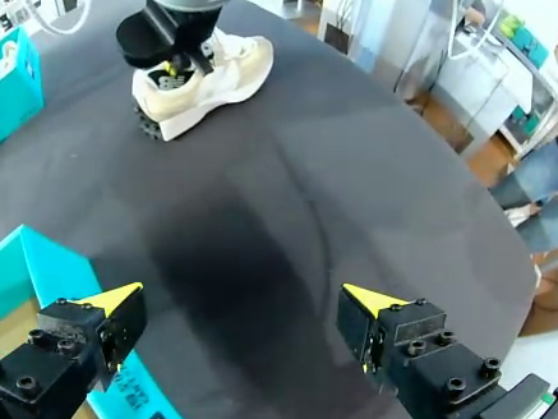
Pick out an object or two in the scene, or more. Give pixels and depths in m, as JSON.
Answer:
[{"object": "sneaker", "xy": [207, 84], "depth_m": 0.369}]

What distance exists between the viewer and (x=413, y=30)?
2.023ft

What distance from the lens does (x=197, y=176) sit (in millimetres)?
384

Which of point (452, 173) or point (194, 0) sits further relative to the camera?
point (452, 173)

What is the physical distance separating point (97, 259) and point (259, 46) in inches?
17.62

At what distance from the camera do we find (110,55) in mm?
489

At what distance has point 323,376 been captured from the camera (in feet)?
0.969

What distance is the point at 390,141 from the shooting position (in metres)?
0.450

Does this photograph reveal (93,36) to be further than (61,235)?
Yes

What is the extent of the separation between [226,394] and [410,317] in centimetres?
29.6

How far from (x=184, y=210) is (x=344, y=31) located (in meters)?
1.315

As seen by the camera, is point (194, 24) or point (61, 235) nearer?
point (194, 24)

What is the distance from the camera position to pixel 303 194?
1.280 feet

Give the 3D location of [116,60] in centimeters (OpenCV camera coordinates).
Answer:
(-37.6, -35.0, 48.2)

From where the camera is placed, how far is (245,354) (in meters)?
0.298

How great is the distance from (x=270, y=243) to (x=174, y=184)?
0.164 metres

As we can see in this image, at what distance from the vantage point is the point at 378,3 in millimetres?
588

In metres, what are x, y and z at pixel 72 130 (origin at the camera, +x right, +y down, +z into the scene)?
(-0.397, -0.147, 0.394)
